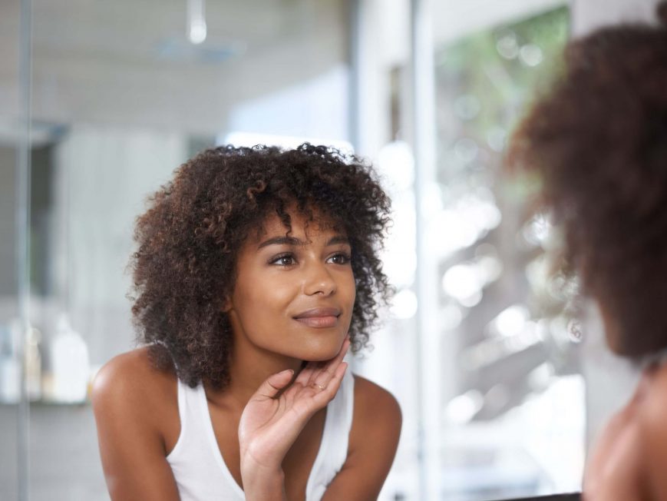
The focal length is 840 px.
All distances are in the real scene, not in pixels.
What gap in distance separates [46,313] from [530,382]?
76.2 inches

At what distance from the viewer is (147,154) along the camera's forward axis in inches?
76.4

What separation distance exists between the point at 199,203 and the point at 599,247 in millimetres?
515

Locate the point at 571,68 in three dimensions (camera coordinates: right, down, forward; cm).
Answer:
(17, -13, 62)

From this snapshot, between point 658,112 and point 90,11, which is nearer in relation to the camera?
point 658,112

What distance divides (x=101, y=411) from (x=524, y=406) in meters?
2.43

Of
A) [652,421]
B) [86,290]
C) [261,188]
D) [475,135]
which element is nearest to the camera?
[652,421]

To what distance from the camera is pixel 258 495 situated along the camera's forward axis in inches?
35.6

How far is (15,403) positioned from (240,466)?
91 centimetres

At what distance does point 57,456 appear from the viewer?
169 cm

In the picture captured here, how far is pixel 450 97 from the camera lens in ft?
10.3

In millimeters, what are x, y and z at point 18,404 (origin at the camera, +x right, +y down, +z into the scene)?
(-640, 312, 1706)

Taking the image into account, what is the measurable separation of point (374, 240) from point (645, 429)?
21.8 inches

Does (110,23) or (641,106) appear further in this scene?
(110,23)

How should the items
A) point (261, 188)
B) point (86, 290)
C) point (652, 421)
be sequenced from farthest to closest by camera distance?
point (86, 290) → point (261, 188) → point (652, 421)

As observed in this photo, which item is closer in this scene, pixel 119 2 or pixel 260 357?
pixel 260 357

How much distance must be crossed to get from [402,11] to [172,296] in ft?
5.33

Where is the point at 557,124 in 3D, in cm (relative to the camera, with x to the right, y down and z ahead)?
(16, -9, 61)

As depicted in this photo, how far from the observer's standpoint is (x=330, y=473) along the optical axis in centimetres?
104

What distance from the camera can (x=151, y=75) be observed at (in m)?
1.98

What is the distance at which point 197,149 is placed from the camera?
2.00 metres

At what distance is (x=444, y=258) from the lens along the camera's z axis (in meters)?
2.93

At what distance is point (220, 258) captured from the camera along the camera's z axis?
0.97m
